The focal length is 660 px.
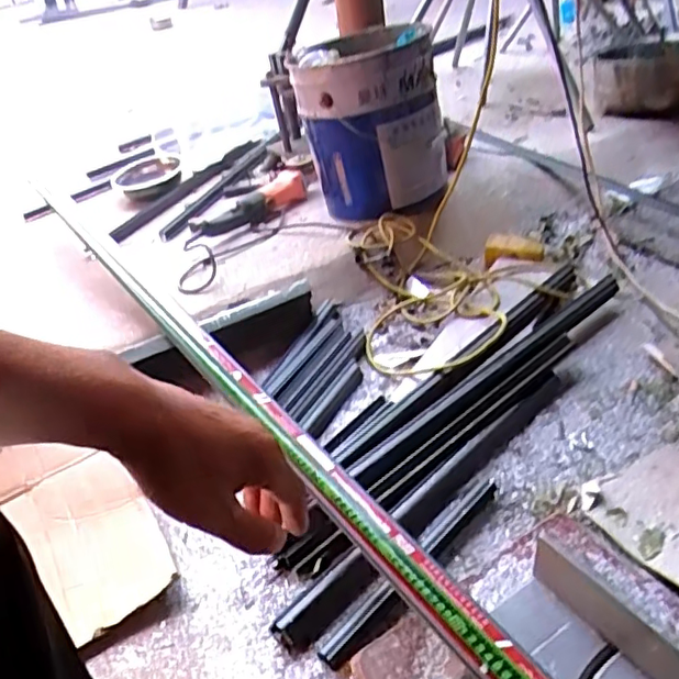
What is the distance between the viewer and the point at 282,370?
1037mm

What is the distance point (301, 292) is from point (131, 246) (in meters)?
0.539

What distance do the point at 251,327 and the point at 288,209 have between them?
46.7cm

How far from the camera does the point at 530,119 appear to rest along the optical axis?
172.2 cm

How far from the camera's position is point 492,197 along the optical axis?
1.357 m

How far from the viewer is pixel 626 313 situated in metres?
1.079

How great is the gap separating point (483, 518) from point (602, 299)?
1.530 ft

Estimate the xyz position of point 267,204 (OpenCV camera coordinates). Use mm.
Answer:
(-159, -298, 1450)

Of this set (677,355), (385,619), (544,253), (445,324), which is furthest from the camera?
(544,253)

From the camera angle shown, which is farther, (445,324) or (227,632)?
(445,324)

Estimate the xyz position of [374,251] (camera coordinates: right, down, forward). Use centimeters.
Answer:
(6.4, -16.3, 121.1)

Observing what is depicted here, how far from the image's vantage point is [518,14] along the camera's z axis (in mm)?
2261

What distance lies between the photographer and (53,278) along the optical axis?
65.29 inches

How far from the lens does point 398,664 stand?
657mm

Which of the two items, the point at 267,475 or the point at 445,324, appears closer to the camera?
the point at 267,475

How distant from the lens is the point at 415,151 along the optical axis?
125.5 centimetres

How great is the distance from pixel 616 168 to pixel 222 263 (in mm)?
850

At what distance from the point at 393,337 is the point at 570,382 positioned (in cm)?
29.7

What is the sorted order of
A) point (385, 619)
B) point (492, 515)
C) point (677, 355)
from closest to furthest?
1. point (385, 619)
2. point (492, 515)
3. point (677, 355)

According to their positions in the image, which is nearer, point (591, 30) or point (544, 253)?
point (544, 253)

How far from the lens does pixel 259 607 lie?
0.757m

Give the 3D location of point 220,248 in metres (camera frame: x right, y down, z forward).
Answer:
(-0.244, -0.185, 1.341)

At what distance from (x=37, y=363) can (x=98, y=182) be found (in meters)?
1.603
